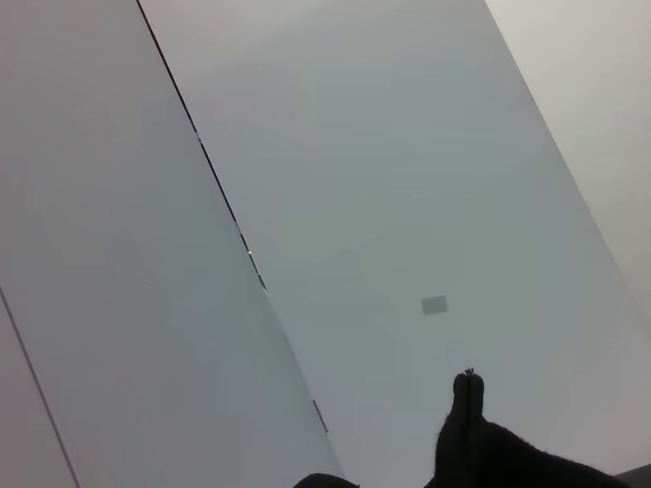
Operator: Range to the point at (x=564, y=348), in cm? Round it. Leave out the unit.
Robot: 81
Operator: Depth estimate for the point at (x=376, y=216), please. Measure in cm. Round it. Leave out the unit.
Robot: 87
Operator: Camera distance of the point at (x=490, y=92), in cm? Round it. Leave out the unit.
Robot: 82
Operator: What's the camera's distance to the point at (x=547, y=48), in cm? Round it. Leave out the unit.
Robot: 153
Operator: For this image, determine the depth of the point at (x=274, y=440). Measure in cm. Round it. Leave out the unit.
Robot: 80
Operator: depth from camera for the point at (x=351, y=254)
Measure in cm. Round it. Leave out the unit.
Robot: 88
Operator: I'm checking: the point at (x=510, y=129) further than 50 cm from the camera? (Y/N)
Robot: Y.
